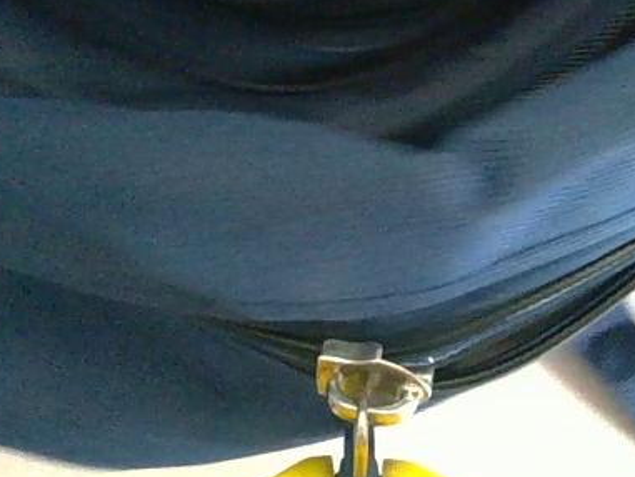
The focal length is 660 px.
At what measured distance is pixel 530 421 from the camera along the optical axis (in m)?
0.210

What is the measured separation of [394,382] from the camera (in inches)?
3.61

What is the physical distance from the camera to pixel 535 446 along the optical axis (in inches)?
8.19

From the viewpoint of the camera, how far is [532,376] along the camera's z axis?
213 millimetres

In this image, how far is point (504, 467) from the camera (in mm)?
205

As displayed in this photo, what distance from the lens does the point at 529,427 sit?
0.686 ft

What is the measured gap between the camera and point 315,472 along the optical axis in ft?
0.282
